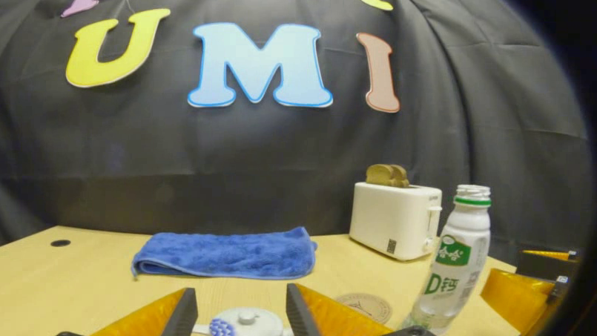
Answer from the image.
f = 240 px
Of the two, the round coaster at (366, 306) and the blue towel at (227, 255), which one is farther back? the blue towel
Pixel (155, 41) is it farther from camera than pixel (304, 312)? yes
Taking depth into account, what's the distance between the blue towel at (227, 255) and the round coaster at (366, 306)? 27.2 centimeters
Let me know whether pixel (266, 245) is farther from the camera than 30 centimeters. yes
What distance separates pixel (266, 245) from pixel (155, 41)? 73.8 centimeters
